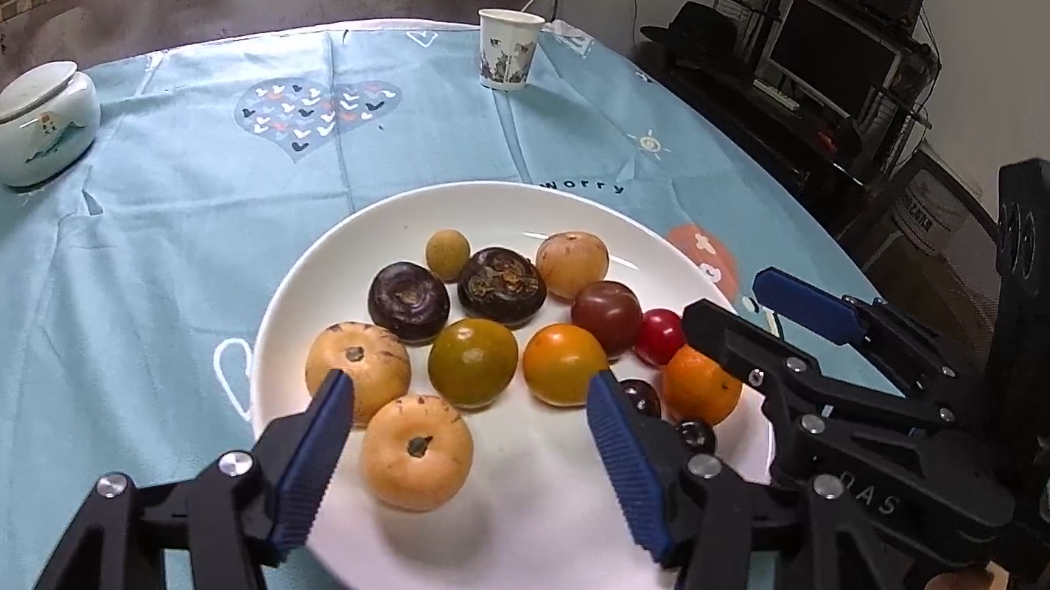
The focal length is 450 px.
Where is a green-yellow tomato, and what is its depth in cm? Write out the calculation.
Location: (472, 361)
Endpoints: (435, 341), (509, 383)
Size in the image = sqrt((509 - 435)^2 + (383 - 341)^2) = 85 px
Actual size ≈ 3.8 cm
Distance from the camera = focal length * actual size / size in the image = 450 * 3.8 / 85 = 20.1 cm
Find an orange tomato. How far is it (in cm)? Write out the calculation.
Location: (564, 364)
Endpoints: (538, 401), (584, 330)
Size in the image = sqrt((584 - 538)^2 + (401 - 330)^2) = 85 px
Actual size ≈ 3.9 cm
Distance from the camera = focal length * actual size / size in the image = 450 * 3.9 / 85 = 20.6 cm
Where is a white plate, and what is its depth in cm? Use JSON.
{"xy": [528, 586], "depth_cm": 14.5}
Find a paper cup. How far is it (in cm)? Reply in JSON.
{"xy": [506, 48], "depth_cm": 43.9}
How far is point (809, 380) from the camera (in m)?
0.10
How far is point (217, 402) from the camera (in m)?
0.19
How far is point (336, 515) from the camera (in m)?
0.15
